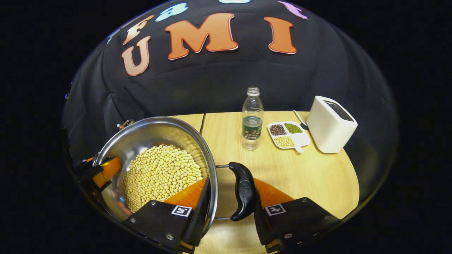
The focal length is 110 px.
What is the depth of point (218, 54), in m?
0.432
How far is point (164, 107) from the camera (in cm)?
62.4
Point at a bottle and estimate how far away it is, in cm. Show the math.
Pixel: (253, 108)
Edge pixels: (242, 118), (262, 118)
Apparent span = 262 - 242 = 20 px
True span ≈ 5.5 cm
Depth = focal length × true span / apparent span = 110 × 5.5 / 20 = 30.2 cm
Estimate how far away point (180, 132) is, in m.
0.180
